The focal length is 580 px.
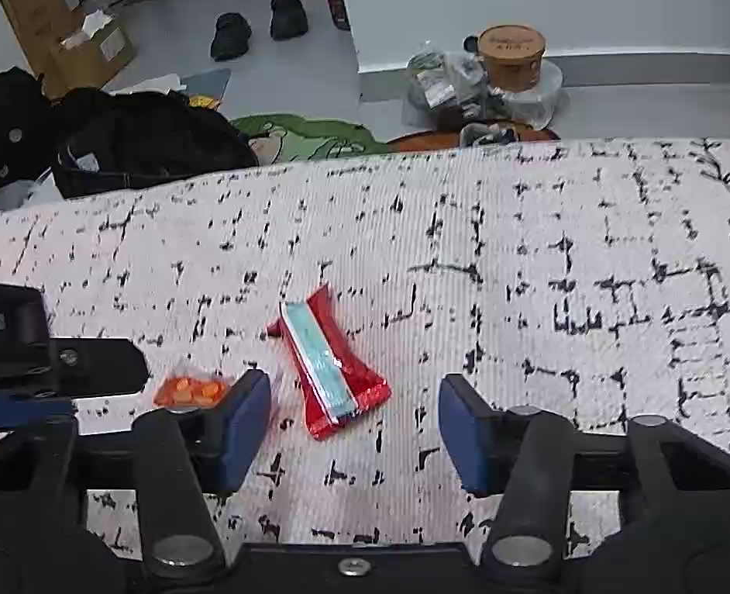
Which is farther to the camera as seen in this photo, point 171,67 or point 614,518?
point 171,67

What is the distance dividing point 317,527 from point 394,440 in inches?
1.67

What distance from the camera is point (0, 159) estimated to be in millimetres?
1249

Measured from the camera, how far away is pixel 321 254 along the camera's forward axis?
0.28 m

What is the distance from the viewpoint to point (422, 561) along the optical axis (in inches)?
2.31

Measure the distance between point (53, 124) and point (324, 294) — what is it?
1394 mm

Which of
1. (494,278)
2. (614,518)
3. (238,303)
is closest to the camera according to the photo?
(614,518)

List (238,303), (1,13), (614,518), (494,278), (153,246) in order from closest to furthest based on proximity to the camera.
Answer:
(614,518) < (494,278) < (238,303) < (153,246) < (1,13)

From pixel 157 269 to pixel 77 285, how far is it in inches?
2.43

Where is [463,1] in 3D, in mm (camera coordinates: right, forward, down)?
(209, 1088, -613)

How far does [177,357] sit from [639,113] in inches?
44.39

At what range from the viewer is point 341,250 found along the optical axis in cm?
27.5

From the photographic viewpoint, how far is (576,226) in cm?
24.8

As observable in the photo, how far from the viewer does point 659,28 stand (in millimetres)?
1039

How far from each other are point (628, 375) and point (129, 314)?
0.792ft

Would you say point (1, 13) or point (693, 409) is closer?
point (693, 409)

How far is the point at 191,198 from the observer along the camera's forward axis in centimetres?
34.9

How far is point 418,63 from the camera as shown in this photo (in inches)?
41.60

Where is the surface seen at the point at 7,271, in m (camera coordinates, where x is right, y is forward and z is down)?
(-0.252, 0.352, -0.013)

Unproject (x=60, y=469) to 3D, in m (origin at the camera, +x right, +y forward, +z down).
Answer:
(-0.042, 0.071, 0.025)

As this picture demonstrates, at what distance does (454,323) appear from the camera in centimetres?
21.8

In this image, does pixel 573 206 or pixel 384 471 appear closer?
pixel 384 471

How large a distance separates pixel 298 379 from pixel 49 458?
0.545ft
